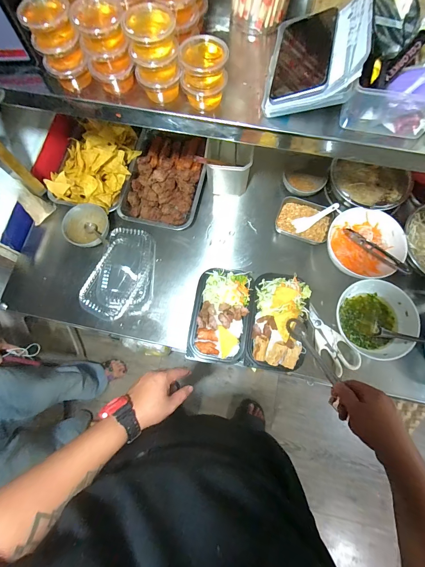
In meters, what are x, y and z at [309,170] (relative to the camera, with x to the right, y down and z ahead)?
(0.259, -0.301, 0.739)

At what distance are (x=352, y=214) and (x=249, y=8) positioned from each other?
464mm

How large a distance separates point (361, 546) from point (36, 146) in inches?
72.91

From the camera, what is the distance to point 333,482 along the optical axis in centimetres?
125.1

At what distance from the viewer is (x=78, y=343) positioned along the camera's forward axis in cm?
140.8

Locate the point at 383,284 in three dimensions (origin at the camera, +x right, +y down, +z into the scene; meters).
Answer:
(0.406, 0.001, 0.656)

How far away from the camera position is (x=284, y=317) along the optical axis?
0.583m

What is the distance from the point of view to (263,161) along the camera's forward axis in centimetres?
74.5

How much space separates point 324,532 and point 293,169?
151.0 centimetres

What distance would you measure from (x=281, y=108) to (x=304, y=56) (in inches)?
6.54

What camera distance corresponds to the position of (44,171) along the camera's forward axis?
0.740 m

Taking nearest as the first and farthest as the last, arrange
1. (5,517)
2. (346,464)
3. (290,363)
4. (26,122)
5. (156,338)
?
(5,517)
(290,363)
(156,338)
(26,122)
(346,464)

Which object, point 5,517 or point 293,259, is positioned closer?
point 5,517

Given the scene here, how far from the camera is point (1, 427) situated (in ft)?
2.100

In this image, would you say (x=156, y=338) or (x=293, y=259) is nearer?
(x=156, y=338)

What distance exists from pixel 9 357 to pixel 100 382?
619 millimetres

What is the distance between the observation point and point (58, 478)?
0.371 meters

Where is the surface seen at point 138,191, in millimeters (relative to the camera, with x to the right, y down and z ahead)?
(-203, -252, 756)

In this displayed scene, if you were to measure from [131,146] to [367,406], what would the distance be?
32.13 inches

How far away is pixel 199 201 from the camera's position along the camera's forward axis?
0.752 m

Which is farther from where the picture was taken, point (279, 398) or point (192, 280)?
point (279, 398)

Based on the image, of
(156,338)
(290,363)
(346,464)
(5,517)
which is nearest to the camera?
(5,517)

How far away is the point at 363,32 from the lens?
0.316 m
